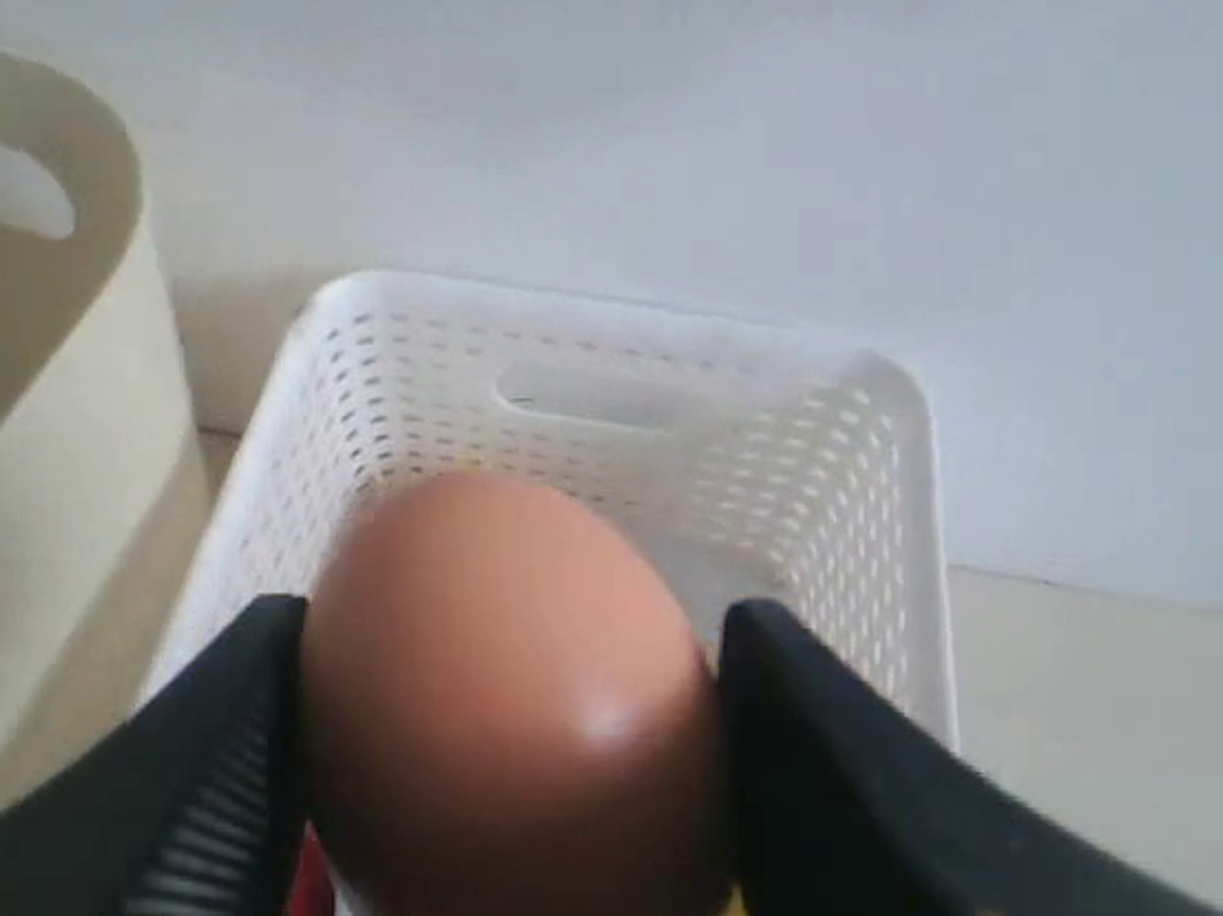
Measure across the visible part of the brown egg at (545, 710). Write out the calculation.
Real span: about 3.8 cm
Edges: (306, 725), (715, 700)
Apparent span = sqrt((715 - 306)^2 + (725 - 700)^2) = 410 px
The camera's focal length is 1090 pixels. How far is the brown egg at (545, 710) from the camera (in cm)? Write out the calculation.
Depth = focal length * real span / apparent span = 1090 * 3.8 / 410 = 10.1 cm
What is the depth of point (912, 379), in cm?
24.2
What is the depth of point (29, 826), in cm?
7.3
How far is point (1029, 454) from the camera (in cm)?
26.7
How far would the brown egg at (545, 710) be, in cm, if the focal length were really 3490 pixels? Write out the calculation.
Depth = focal length * real span / apparent span = 3490 * 3.8 / 410 = 32.3 cm
